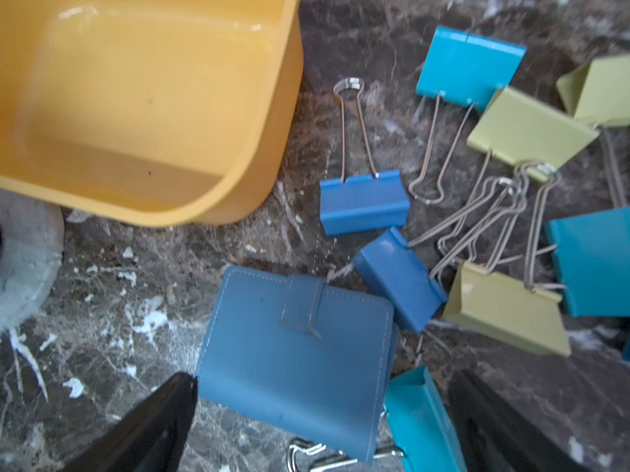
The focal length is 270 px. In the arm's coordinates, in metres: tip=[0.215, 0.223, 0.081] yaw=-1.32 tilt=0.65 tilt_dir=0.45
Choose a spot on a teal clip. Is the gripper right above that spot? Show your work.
Teal clip: at (418, 412)
Where the gripper would land: (332, 355)
Error right in the image ≈ 0.044 m
Error up in the image ≈ -0.027 m
Image right, in the arm's axes = (cos(yaw), sin(yaw)) = (cos(-1.32), sin(-1.32)) = (0.248, -0.969)
Image up, in the arm's axes = (-sin(yaw), cos(yaw)) = (0.969, 0.248)
Move = error right · image right + error up · image up = 0.044 · (0.248, -0.969) + (-0.027) · (0.969, 0.248) = (-0.015, -0.049) m
Target = tip + move = (0.215, 0.223) + (-0.015, -0.049) = (0.200, 0.174) m
Distance to move = √((-0.015)² + (-0.049)²) = 0.051 m
Lined up (within 0.02 m)? 0.051 ≥ 0.02, so no
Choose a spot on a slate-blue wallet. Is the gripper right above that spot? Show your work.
Slate-blue wallet: at (295, 347)
Where the gripper would land: (332, 355)
Error right in the image ≈ -0.020 m
Error up in the image ≈ 0.003 m
Image right, in the arm's axes = (cos(yaw), sin(yaw)) = (cos(-1.32), sin(-1.32)) = (0.248, -0.969)
Image up, in the arm's axes = (-sin(yaw), cos(yaw)) = (0.969, 0.248)
Move = error right · image right + error up · image up = -0.020 · (0.248, -0.969) + 0.003 · (0.969, 0.248) = (-0.002, 0.020) m
Target = tip + move = (0.215, 0.223) + (-0.002, 0.020) = (0.213, 0.243) m
Distance to move = √((-0.002)² + 0.020²) = 0.02010 m
Lined up (within 0.02 m)? 0.02010 ≥ 0.02, so no
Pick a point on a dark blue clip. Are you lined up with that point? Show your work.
Dark blue clip: at (363, 203)
Where the gripper would land: (332, 355)
Error right in the image ≈ 0.018 m
Error up in the image ≈ 0.077 m
Image right, in the arm's axes = (cos(yaw), sin(yaw)) = (cos(-1.32), sin(-1.32)) = (0.248, -0.969)
Image up, in the arm's axes = (-sin(yaw), cos(yaw)) = (0.969, 0.248)
Move = error right · image right + error up · image up = 0.018 · (0.248, -0.969) + 0.077 · (0.969, 0.248) = (0.079, 0.002) m
Target = tip + move = (0.215, 0.223) + (0.079, 0.002) = (0.294, 0.225) m
Distance to move = √(0.079² + 0.002²) = 0.079 m
Lined up (within 0.02 m)? 0.079 ≥ 0.02, so no
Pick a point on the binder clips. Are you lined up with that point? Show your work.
Binder clips: at (517, 306)
Where the gripper would land: (332, 355)
Error right in the image ≈ 0.095 m
Error up in the image ≈ 0.025 m
Image right, in the arm's axes = (cos(yaw), sin(yaw)) = (cos(-1.32), sin(-1.32)) = (0.248, -0.969)
Image up, in the arm's axes = (-sin(yaw), cos(yaw)) = (0.969, 0.248)
Move = error right · image right + error up · image up = 0.095 · (0.248, -0.969) + 0.025 · (0.969, 0.248) = (0.048, -0.086) m
Target = tip + move = (0.215, 0.223) + (0.048, -0.086) = (0.263, 0.137) m
Distance to move = √(0.048² + (-0.086)²) = 0.098 m
Lined up (within 0.02 m)? 0.098 ≥ 0.02, so no
